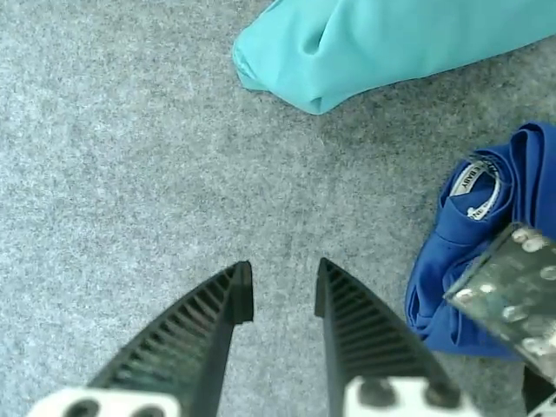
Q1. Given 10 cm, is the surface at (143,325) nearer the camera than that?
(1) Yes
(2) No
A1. 2

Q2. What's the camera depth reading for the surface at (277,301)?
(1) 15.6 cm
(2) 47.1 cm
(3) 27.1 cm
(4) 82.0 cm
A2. 3

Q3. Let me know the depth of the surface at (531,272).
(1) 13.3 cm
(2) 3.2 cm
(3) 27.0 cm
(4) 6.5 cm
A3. 1

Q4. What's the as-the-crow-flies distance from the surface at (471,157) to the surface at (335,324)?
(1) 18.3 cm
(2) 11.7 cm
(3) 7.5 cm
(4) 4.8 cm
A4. 1

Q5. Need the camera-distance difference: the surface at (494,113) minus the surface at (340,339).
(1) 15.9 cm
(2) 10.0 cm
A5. 1

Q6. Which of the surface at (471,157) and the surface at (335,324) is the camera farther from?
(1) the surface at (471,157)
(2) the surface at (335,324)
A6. 1

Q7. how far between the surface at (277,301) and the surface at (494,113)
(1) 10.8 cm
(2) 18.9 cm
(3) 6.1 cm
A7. 2

